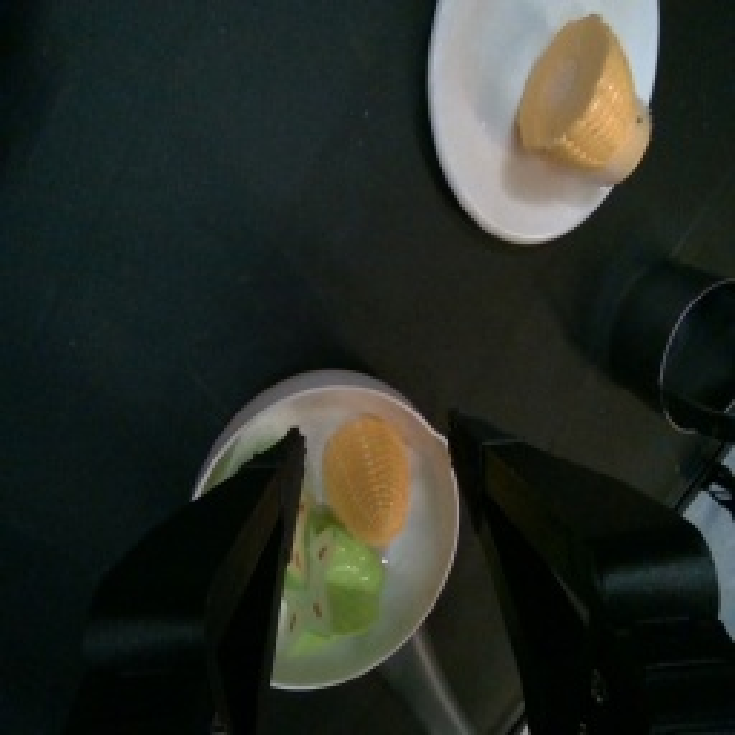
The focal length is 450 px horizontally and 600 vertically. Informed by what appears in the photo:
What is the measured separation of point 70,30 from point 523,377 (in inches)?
9.08

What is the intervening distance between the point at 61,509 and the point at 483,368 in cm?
20.8

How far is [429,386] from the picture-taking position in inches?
9.16

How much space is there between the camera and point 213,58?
0.546 ft

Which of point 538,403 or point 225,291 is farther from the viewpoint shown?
point 538,403

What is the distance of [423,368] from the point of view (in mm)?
228

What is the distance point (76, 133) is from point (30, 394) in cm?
8.2

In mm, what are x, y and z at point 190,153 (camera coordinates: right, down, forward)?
(-69, -63, 174)

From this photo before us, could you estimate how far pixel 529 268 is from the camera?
23.0 centimetres

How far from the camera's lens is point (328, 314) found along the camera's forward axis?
0.676 feet

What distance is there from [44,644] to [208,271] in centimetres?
16.2

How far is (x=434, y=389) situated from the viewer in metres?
0.234

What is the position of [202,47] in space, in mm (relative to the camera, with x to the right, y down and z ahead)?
(-61, -90, 165)

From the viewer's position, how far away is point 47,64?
15.3cm

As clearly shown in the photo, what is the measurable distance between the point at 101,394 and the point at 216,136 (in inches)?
3.77

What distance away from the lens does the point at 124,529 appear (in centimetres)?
21.1

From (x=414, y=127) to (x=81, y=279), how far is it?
0.470 ft

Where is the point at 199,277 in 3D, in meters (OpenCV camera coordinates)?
(-0.071, -0.029, 0.188)

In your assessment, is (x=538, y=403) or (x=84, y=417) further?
(x=538, y=403)

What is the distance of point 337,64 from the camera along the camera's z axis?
0.577 feet
